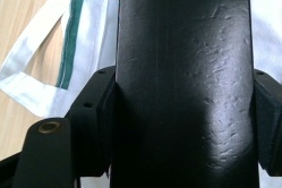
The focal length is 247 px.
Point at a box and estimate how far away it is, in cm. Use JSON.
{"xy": [184, 51], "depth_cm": 9.3}
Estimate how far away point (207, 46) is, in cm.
9.3
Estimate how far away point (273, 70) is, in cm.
22.5
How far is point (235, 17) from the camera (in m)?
0.10
